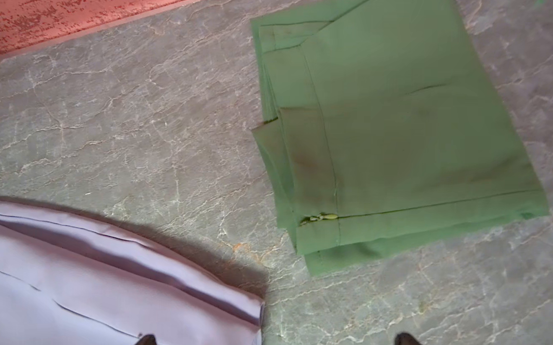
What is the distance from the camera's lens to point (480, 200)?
0.716ft

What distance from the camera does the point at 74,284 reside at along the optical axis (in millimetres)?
281

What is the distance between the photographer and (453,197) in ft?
0.726

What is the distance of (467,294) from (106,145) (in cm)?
38.9

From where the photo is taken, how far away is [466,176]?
22.5 cm

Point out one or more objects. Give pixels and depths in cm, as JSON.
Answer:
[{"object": "dark green skirt", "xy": [397, 130], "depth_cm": 24.3}]

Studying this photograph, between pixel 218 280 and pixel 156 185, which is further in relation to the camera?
pixel 156 185

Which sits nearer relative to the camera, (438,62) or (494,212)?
(494,212)

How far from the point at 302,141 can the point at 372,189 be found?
71 millimetres

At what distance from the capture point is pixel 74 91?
361mm

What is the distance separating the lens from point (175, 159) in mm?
309

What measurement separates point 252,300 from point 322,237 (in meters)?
0.084

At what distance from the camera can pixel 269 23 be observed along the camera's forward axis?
30.4 cm

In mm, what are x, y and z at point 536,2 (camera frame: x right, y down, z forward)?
(258, -156, 297)

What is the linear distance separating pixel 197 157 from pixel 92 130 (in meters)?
0.142

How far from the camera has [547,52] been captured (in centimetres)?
27.9

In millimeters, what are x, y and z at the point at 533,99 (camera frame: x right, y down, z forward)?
(236, -61, 268)

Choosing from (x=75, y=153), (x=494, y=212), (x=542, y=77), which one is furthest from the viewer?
(x=75, y=153)
